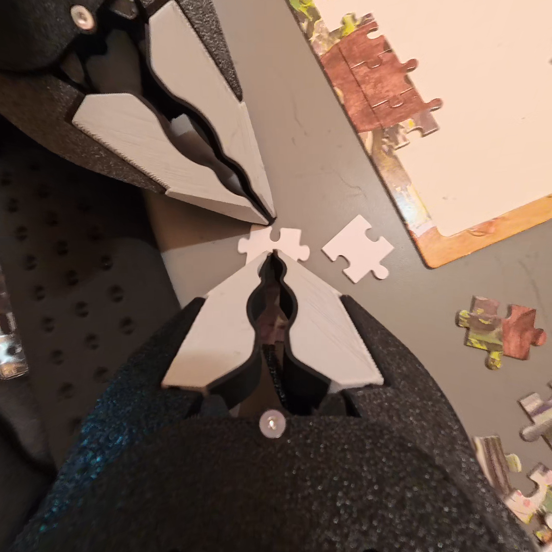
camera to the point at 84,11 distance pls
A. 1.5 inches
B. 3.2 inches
B
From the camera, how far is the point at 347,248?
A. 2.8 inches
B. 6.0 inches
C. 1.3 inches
B
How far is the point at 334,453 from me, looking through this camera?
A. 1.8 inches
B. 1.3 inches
A
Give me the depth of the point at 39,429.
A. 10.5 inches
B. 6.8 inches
B
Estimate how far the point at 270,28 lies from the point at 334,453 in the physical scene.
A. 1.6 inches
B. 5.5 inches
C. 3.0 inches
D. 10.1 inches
D
